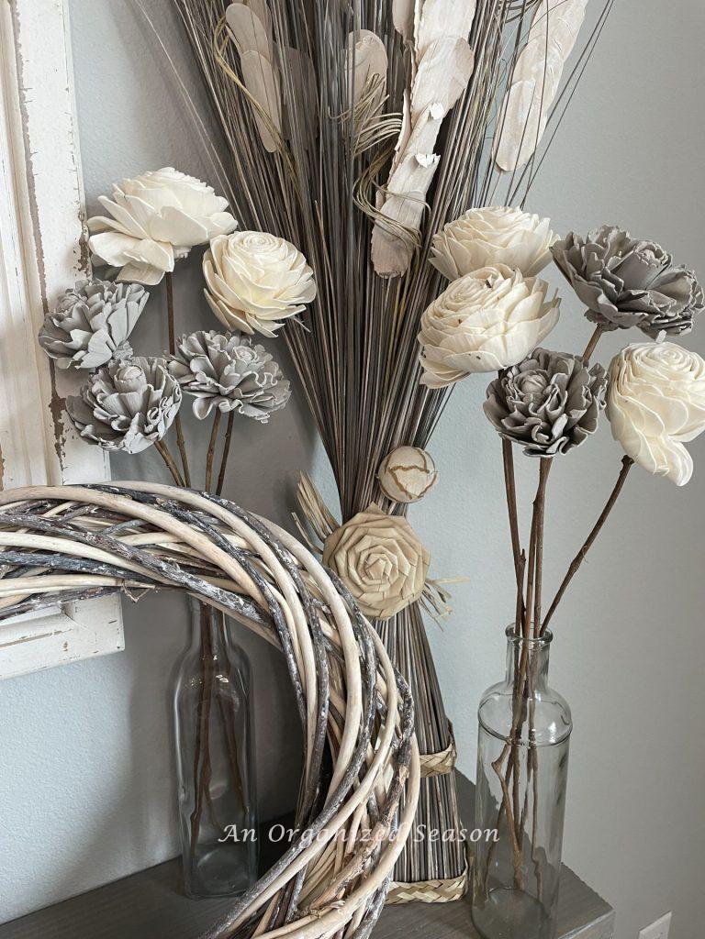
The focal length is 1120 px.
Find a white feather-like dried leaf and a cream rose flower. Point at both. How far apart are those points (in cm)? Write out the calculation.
White feather-like dried leaf: at (419, 151), depth ≈ 66.2 cm
Cream rose flower: at (156, 223), depth ≈ 62.2 cm
Difference in the image plane ≈ 15.7 cm
Depth difference = 66.2 - 62.2 = 4.0 cm
Distance = sqrt(difference in the image plane^2 + depth difference^2) = sqrt(15.7^2 + 4.0^2) = 16.2 cm
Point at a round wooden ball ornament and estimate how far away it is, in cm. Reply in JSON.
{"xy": [407, 474], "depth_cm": 69.9}
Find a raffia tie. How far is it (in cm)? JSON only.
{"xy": [429, 890], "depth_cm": 75.7}
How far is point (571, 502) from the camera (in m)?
0.928
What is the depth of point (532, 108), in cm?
69.1
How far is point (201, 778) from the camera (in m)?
0.724
